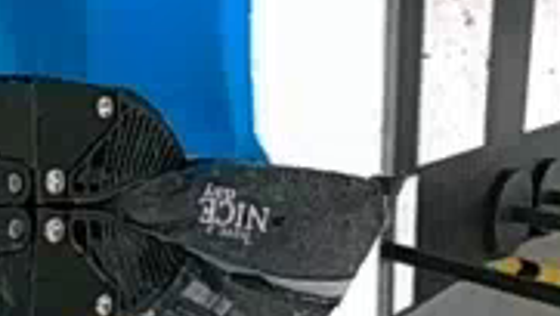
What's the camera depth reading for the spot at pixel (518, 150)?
240.1 centimetres.
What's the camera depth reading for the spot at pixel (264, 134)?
37.9 centimetres.
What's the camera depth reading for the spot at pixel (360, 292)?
46.7 centimetres.
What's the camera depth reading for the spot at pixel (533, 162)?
252.0 centimetres.
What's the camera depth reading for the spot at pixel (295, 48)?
38.5 centimetres.
